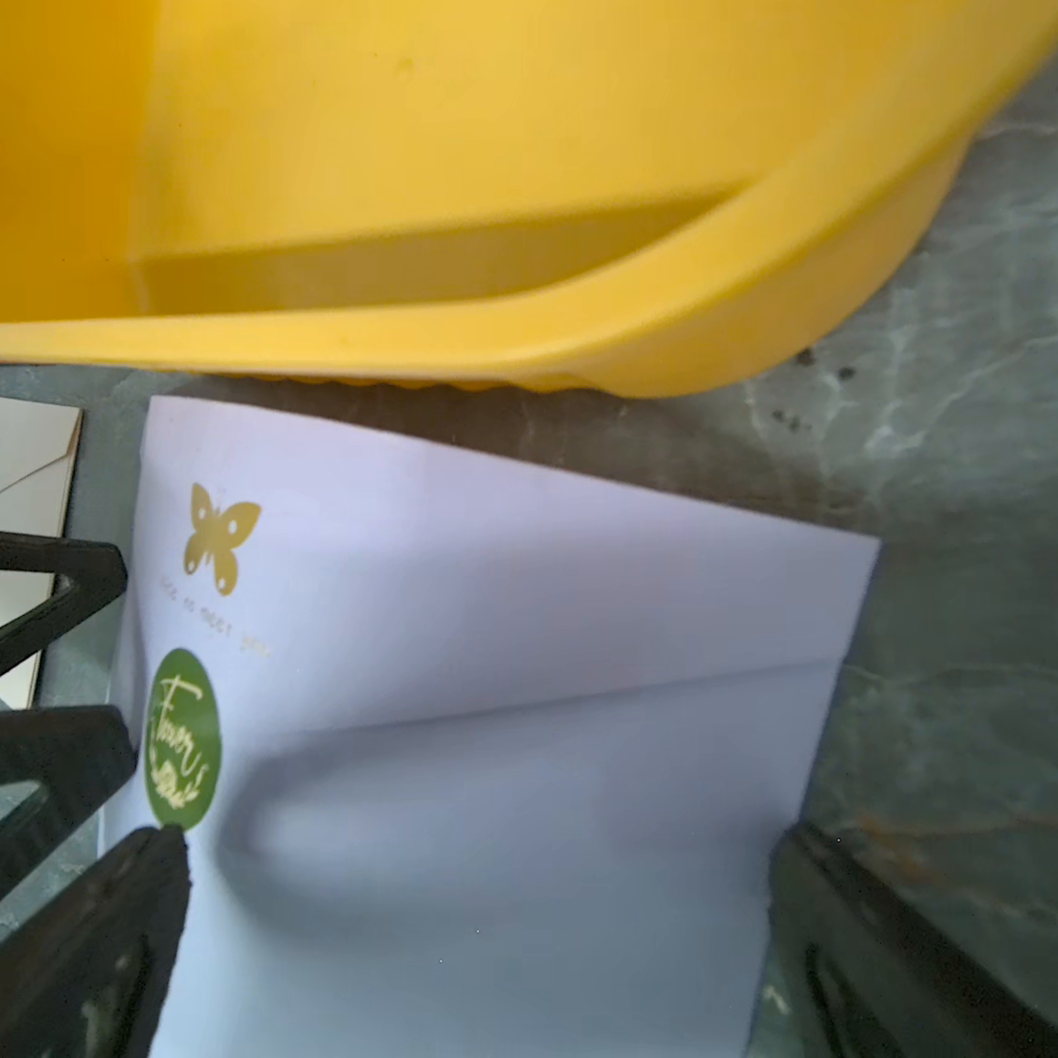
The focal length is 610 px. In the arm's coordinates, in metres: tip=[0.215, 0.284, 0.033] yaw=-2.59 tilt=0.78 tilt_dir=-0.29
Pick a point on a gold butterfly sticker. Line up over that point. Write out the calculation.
Gold butterfly sticker: at (223, 527)
Spot straight below the gripper: (556, 804)
Error right in the image ≈ -0.058 m
Error up in the image ≈ 0.050 m
Image right, in the arm's axes = (cos(yaw), sin(yaw)) = (cos(-2.59), sin(-2.59)) = (-0.852, -0.524)
Image up, in the arm's axes = (-sin(yaw), cos(yaw)) = (0.524, -0.852)
Move = error right × image right + error up × image up = -0.058 × (-0.852, -0.524) + 0.050 × (0.524, -0.852) = (0.076, -0.012) m
Goal = tip + move = (0.215, 0.284) + (0.076, -0.012) = (0.291, 0.272) m
Length of the move = √(0.076² + (-0.012)²) = 0.077 m
Lined up already (within 0.02 m)? 0.077 ≥ 0.02, so no
